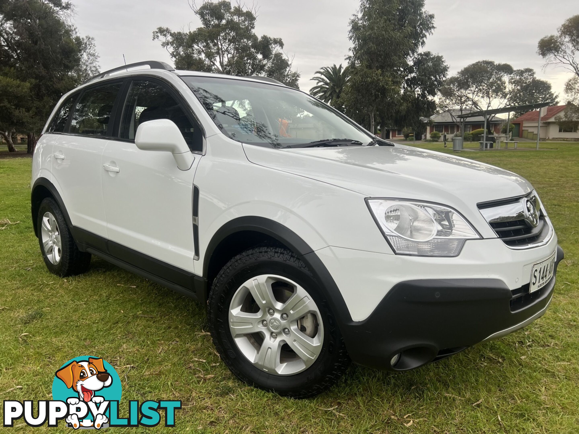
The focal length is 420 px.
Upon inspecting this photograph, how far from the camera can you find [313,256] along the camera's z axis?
5.94 feet

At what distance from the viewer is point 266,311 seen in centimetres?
207

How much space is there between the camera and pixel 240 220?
2086 mm

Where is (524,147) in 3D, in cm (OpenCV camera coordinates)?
(1552, -456, 2769)

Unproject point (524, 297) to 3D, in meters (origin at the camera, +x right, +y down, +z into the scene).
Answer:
(1.05, 0.36, 1.87)

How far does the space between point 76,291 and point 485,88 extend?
5038 cm

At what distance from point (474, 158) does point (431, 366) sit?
17381mm

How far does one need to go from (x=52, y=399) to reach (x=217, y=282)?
1.00 metres

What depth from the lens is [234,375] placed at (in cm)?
231

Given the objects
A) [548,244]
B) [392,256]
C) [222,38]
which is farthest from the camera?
[222,38]

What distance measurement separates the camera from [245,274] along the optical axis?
2.09 metres

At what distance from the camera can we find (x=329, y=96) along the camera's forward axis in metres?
47.0

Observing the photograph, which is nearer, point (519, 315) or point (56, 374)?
point (519, 315)

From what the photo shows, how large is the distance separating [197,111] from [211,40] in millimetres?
33067

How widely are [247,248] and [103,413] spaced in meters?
1.07

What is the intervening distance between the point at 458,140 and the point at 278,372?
23.9 metres

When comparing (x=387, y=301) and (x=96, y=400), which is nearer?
(x=387, y=301)

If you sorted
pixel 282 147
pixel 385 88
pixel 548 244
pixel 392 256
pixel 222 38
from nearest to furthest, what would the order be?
pixel 392 256, pixel 548 244, pixel 282 147, pixel 385 88, pixel 222 38

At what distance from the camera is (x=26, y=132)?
2134cm

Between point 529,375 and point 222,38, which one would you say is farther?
point 222,38

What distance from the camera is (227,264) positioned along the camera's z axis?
220 centimetres

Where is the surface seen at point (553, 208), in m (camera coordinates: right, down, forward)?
(4.27, -0.13, 6.79)

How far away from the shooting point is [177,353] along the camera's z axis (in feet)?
8.38
